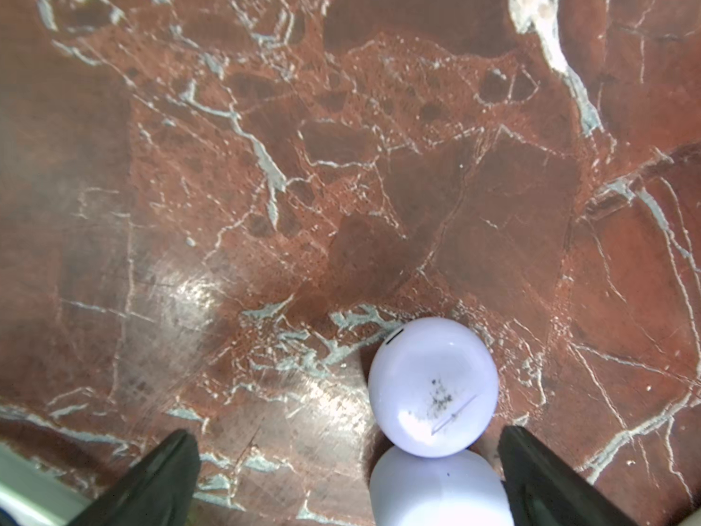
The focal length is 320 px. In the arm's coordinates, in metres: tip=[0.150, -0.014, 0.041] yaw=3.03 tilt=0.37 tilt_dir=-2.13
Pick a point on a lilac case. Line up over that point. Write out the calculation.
Lilac case: pixel (439, 499)
Going straight down, the gripper lands at: (334, 379)
Error right in the image ≈ 0.035 m
Error up in the image ≈ -0.032 m
Image right, in the arm's axes = (cos(yaw), sin(yaw)) = (cos(3.03), sin(3.03)) = (-0.994, 0.111)
Image up, in the arm's axes = (-sin(yaw), cos(yaw)) = (-0.111, -0.994)
Move = error right × image right + error up × image up = 0.035 × (-0.994, 0.111) + (-0.032) × (-0.111, -0.994) = (-0.031, 0.036) m
Target = tip + move = (0.150, -0.014) + (-0.031, 0.036) = (0.119, 0.022) m
Length of the move = √((-0.031)² + 0.036²) = 0.048 m
Lined up to begin with (within 0.02 m)? 0.048 ≥ 0.02, so no
